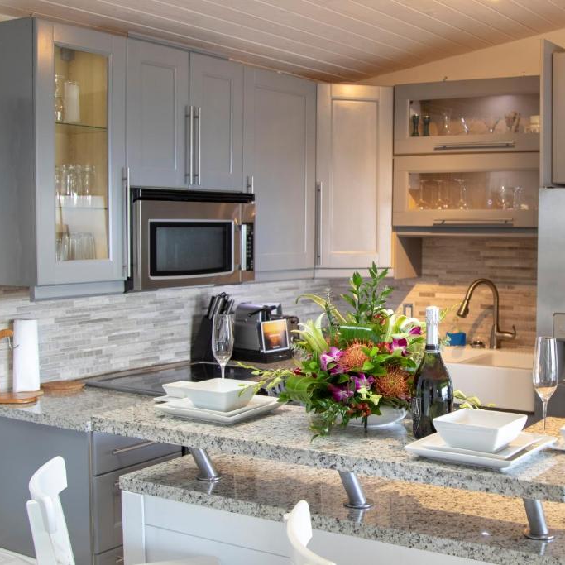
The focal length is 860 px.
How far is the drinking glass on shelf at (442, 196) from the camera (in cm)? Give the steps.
Opposite edges: (441, 179), (441, 210)
Real span ≈ 16.8 cm
Span in the image = 210 - 179 = 31 px
Distance from the camera = focal length × real span / span in the image = 860 × 16.8 / 31 = 466.1 cm
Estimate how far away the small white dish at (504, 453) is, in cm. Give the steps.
Opposite edges: (425, 446), (544, 438)
Real span ≈ 24.3 cm
Span in the image = √((544 - 425)² + (446 - 438)²) = 119 px
Distance from the camera = focal length × real span / span in the image = 860 × 24.3 / 119 = 175.6 cm
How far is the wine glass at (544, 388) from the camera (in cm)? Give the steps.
Opposite edges: (544, 336), (544, 430)
Real span ≈ 22.5 cm
Span in the image = 430 - 336 = 94 px
Distance from the camera = focal length × real span / span in the image = 860 × 22.5 / 94 = 205.9 cm
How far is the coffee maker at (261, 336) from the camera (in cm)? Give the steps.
Opposite edges: (234, 327), (298, 327)
Real span ≈ 32.3 cm
Span in the image = 298 - 234 = 64 px
Distance from the camera = focal length × real span / span in the image = 860 × 32.3 / 64 = 434.0 cm
